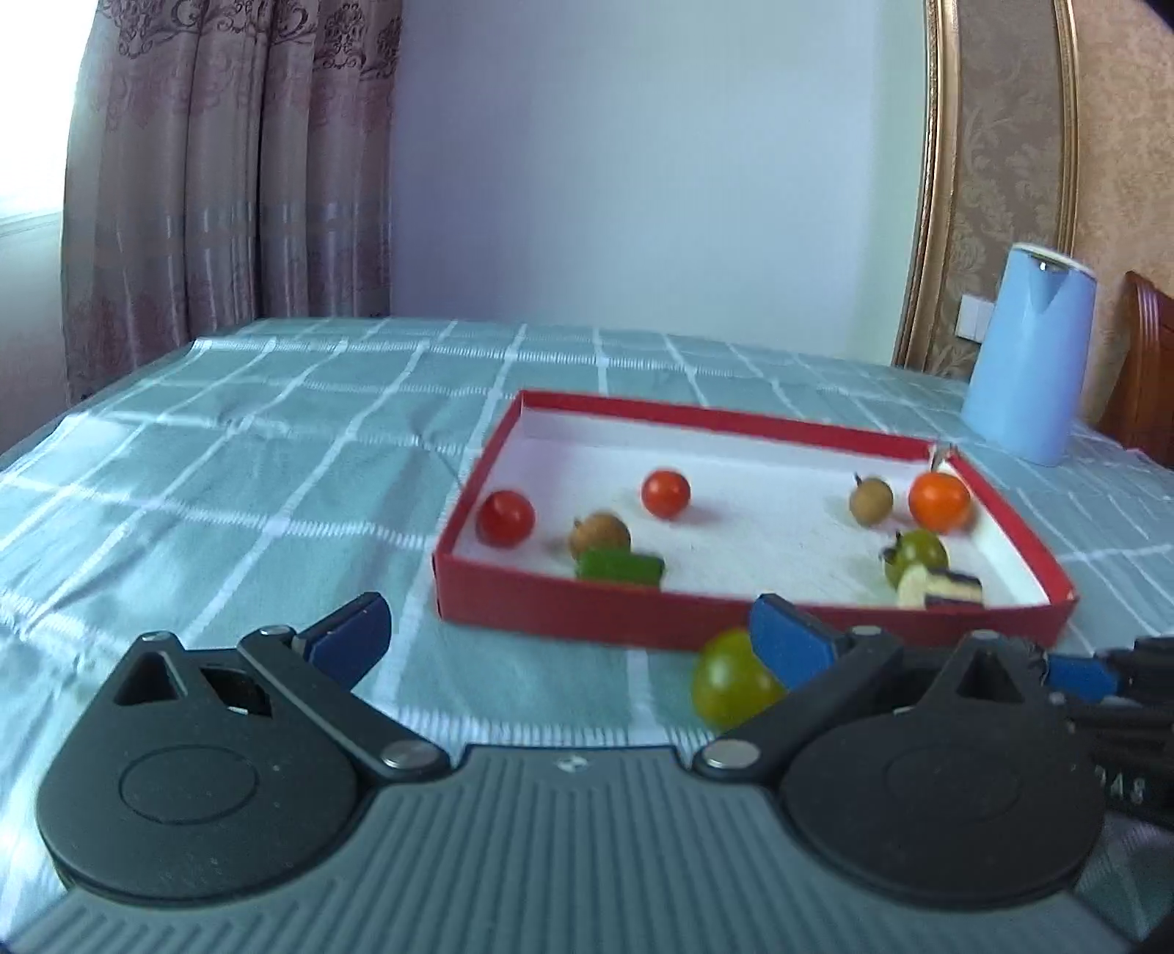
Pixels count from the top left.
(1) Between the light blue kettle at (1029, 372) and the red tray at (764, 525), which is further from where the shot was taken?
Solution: light blue kettle
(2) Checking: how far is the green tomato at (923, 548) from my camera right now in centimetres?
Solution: 22.7
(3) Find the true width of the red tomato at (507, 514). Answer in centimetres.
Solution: 2.7
